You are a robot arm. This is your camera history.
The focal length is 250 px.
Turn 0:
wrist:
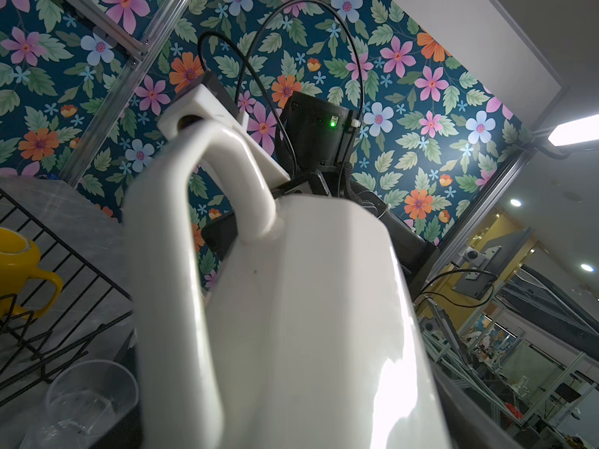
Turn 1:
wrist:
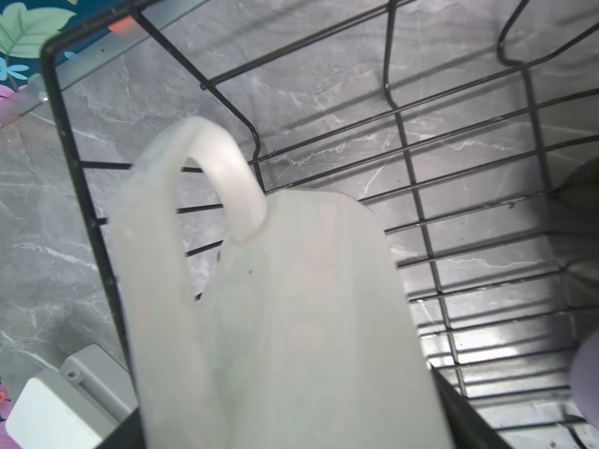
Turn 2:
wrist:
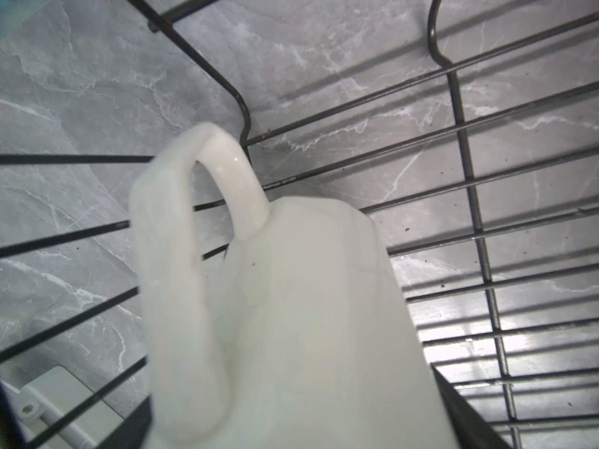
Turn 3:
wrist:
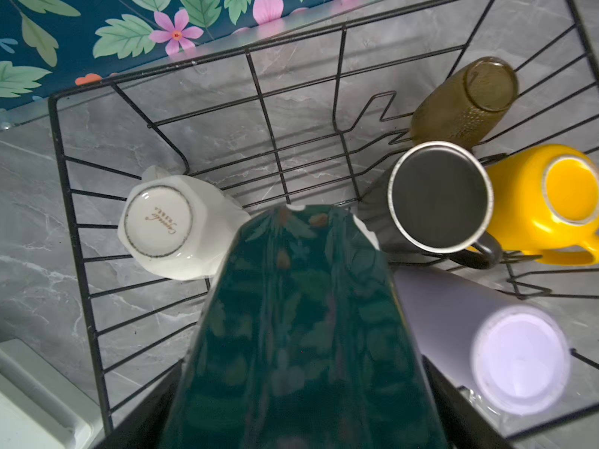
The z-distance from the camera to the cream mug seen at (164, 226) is 174 mm.
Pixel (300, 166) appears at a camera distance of 294 mm.
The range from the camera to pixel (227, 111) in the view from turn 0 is 162 mm.
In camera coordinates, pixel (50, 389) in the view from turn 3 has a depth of 267 mm.
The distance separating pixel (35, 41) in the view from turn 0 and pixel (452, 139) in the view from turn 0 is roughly 1007 mm.
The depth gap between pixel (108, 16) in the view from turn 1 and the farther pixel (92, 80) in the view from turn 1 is 140 mm.
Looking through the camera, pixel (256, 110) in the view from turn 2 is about 159 mm away.
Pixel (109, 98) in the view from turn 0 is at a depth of 723 mm.
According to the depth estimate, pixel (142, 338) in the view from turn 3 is 295 mm from the camera.
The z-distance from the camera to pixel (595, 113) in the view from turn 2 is 124 mm.
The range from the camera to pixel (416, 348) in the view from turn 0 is 68 mm.
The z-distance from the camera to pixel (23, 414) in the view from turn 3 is 234 mm.
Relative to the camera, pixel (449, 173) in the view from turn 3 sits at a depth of 187 mm.
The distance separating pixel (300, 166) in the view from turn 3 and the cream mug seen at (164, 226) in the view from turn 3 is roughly 165 mm.
